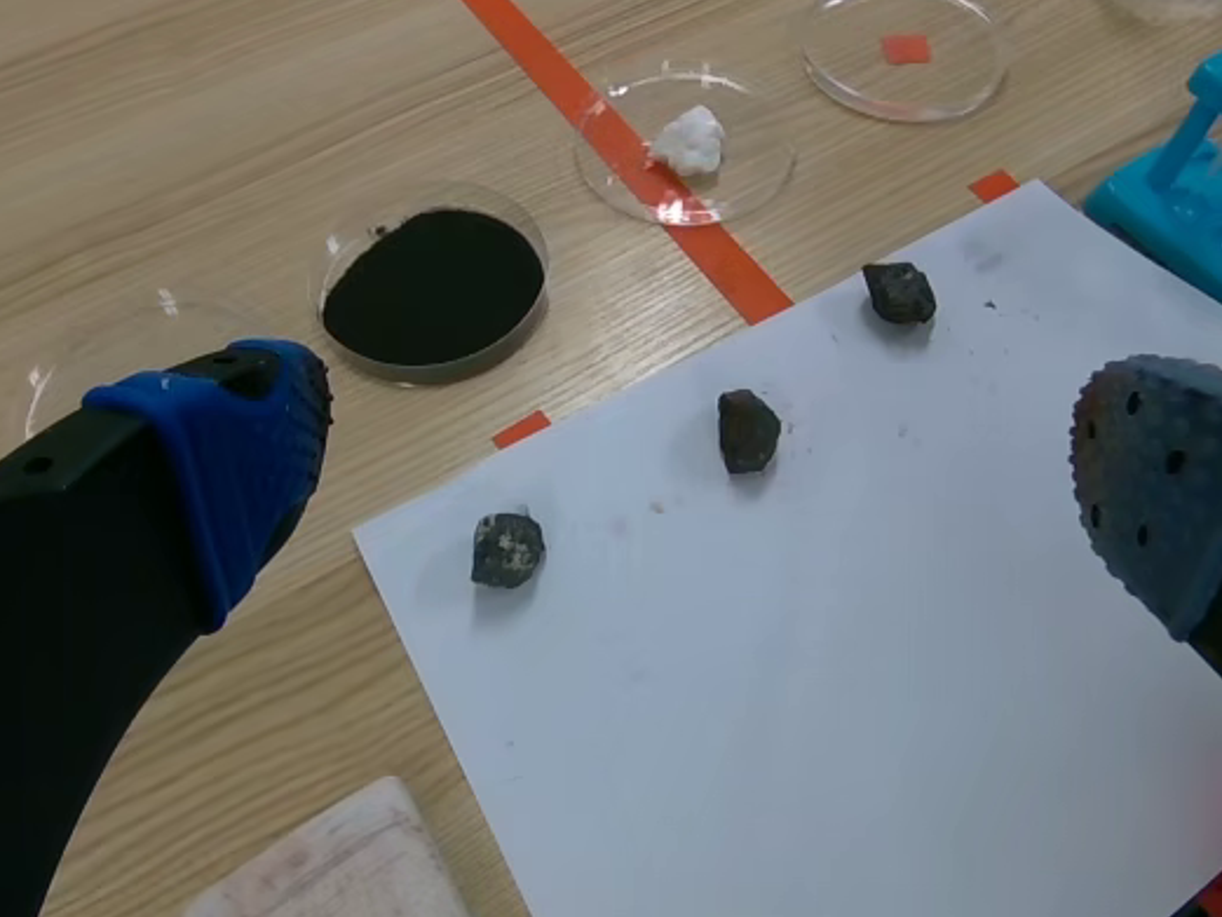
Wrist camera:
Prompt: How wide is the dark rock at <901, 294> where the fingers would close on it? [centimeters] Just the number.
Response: 2.1

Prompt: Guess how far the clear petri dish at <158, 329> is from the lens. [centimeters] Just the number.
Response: 34.2

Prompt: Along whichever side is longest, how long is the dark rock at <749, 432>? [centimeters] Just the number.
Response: 2.7

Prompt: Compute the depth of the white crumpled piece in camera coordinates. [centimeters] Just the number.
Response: 37.0

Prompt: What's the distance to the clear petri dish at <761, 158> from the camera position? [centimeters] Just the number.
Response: 38.5

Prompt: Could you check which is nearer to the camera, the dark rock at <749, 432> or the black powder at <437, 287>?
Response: dark rock

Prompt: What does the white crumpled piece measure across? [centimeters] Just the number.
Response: 2.6

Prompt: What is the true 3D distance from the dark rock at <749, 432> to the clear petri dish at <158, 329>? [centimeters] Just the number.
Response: 22.0

